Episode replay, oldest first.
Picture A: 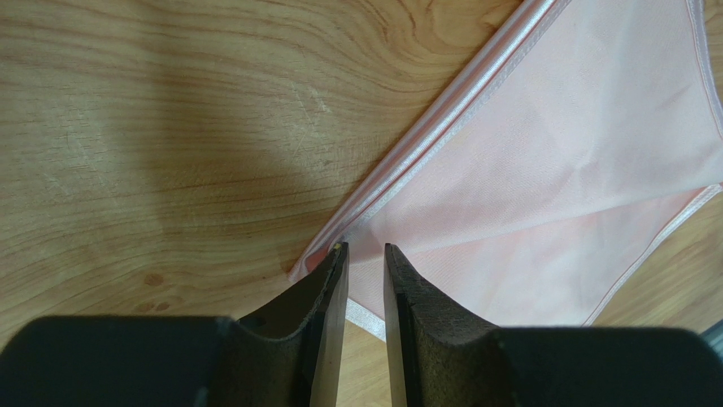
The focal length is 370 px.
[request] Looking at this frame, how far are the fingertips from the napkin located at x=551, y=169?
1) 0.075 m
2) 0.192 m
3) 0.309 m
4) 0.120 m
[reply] 4)
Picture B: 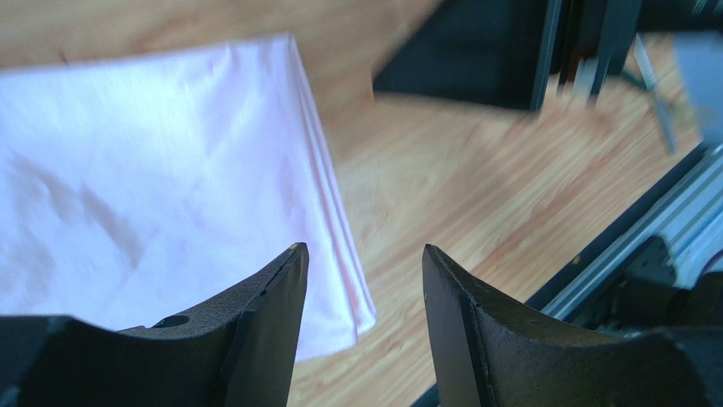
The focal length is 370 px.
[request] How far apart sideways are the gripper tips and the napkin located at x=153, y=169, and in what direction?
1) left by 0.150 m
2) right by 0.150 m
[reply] 1)
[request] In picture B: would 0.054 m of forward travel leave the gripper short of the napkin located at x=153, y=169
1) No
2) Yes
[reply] 2)
